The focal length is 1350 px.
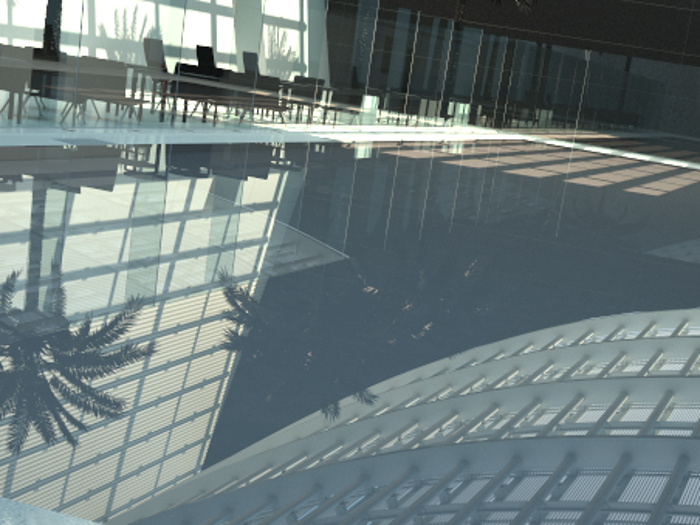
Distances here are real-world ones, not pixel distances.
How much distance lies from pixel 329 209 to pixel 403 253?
2.48 metres

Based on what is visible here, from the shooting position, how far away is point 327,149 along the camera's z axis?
73.1 ft

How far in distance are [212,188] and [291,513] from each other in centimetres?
976

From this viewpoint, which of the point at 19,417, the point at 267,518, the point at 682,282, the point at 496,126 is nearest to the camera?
the point at 267,518

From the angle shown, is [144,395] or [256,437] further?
[144,395]

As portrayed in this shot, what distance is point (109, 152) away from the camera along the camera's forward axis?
1612cm

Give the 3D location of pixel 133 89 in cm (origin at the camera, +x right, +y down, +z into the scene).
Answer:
(-302, -239, 1956)

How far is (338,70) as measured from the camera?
2700cm

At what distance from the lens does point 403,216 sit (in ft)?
46.5

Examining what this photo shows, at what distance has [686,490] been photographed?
545 centimetres

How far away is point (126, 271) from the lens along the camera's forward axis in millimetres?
8559

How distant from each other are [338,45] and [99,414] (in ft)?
72.0

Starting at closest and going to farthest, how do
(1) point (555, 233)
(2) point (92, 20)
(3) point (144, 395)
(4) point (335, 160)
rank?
(3) point (144, 395)
(1) point (555, 233)
(2) point (92, 20)
(4) point (335, 160)

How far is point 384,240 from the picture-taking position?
39.2ft

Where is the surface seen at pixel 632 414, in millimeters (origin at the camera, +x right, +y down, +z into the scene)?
(1416, 757, 6677)

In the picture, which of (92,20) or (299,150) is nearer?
(92,20)

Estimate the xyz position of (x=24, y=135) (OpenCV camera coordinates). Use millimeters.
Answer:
(-3815, -1454, 16342)

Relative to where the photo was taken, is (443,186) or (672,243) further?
(443,186)

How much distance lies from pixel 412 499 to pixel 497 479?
54 cm

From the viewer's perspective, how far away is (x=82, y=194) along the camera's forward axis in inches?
472

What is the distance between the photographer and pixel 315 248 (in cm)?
1082

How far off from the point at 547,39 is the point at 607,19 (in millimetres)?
1866

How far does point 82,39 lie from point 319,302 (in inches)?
418
